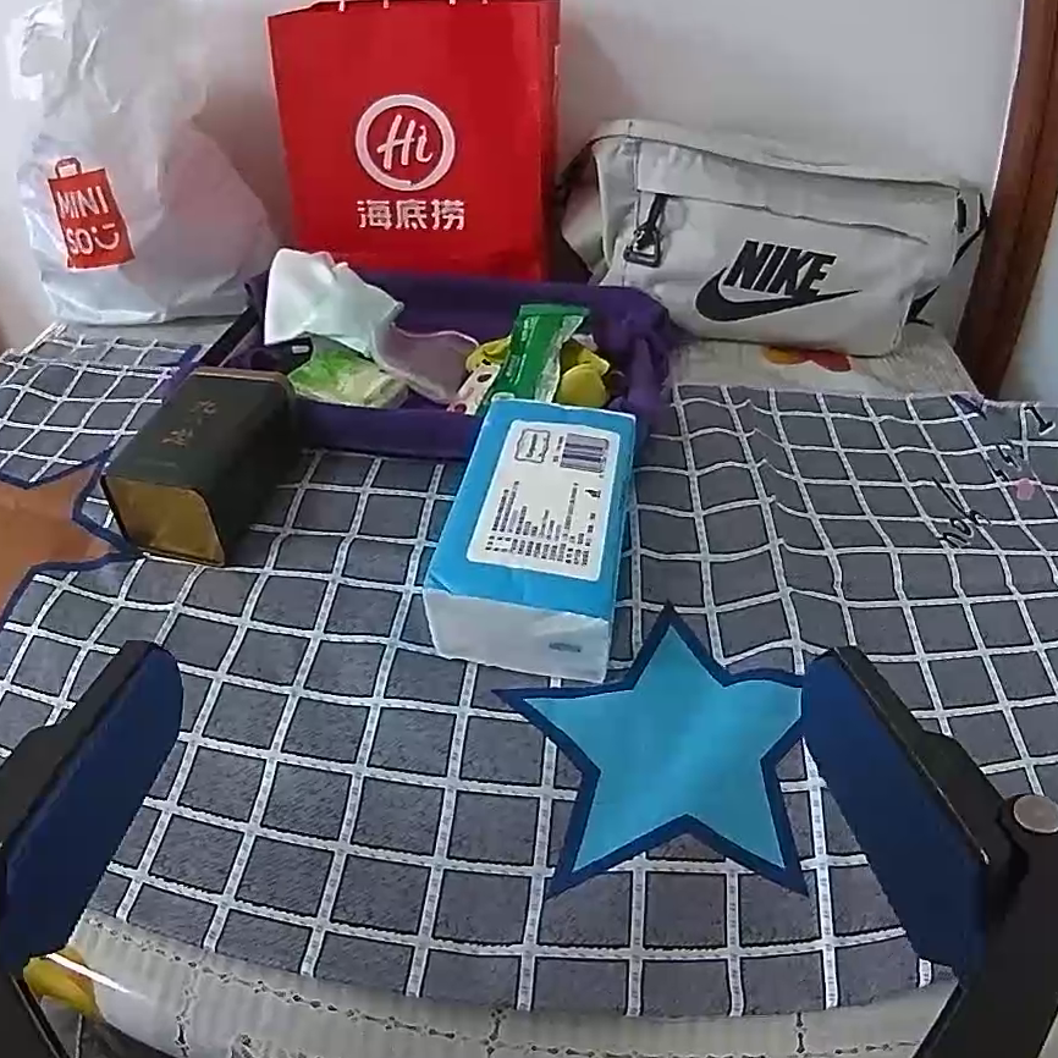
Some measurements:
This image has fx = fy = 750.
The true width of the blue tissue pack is 3.5in.
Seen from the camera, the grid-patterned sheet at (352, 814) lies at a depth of 12.0in.
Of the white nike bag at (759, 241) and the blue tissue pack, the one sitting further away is the white nike bag.
